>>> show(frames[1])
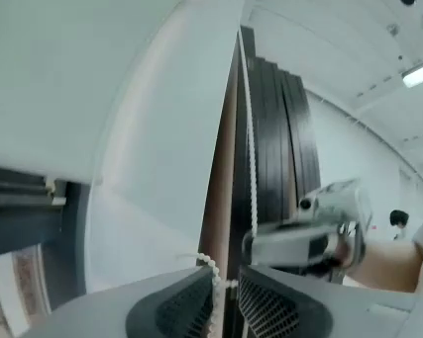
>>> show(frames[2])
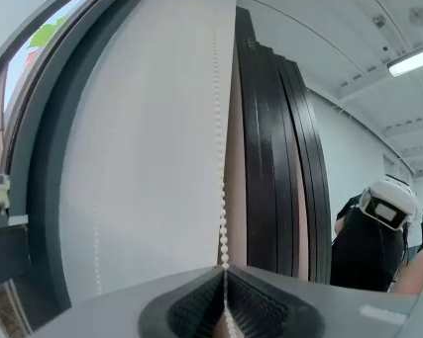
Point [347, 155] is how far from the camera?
166.3 centimetres
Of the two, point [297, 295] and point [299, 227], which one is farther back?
point [299, 227]
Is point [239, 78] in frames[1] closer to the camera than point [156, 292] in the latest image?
nope
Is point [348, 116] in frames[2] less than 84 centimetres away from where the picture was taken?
nope
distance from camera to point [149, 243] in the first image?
26.1 centimetres
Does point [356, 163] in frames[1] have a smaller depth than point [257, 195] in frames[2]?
nope
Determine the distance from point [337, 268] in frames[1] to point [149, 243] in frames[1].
32.0 centimetres
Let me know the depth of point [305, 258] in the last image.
40.0 centimetres
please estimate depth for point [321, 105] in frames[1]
163.4 centimetres
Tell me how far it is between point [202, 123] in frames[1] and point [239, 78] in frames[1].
22.7 centimetres
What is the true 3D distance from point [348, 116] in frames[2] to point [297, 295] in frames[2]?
294.3 centimetres
